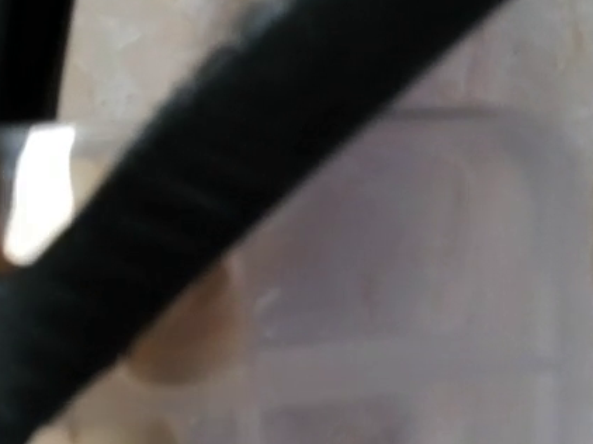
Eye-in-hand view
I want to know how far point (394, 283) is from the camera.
About 262 millimetres.
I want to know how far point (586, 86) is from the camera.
About 333 millimetres.
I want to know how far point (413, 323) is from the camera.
About 264 millimetres.
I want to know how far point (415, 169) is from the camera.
About 275 millimetres.
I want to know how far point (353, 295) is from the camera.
About 253 millimetres.
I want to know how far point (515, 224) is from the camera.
About 295 millimetres.
